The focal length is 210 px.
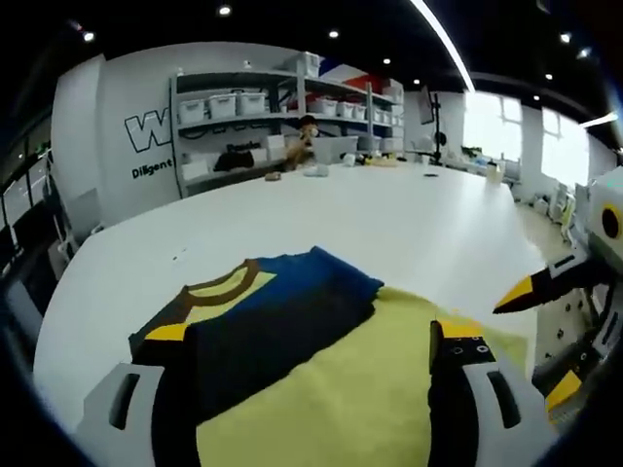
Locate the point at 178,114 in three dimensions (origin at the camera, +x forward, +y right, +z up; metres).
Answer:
(1.399, -1.308, 1.142)

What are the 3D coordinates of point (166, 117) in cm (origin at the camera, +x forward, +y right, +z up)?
(164.5, -173.2, 136.0)

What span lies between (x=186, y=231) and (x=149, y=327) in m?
0.348

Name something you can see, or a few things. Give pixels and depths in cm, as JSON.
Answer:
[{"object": "laptop", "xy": [326, 146], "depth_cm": 137.8}, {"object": "white round table", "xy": [390, 214], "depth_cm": 52.6}, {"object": "pale yellow template", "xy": [379, 400], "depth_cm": 13.4}, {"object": "folded garment", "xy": [278, 311], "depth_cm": 24.0}]

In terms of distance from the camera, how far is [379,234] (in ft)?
1.384

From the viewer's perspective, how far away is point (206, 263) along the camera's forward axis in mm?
347

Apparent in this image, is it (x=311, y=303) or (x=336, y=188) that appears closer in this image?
(x=311, y=303)

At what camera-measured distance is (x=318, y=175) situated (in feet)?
3.307

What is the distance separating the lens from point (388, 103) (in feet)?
12.436

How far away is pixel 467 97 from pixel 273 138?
512.2 centimetres

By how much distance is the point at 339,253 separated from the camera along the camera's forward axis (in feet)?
1.200

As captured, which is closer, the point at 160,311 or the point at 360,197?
the point at 160,311

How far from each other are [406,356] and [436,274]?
165 millimetres

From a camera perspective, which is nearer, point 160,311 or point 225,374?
point 225,374

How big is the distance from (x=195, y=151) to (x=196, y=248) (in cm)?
227.6

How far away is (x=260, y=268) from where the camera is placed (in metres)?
0.321

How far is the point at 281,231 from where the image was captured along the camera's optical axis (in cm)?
46.1

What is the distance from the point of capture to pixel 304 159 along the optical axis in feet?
6.727
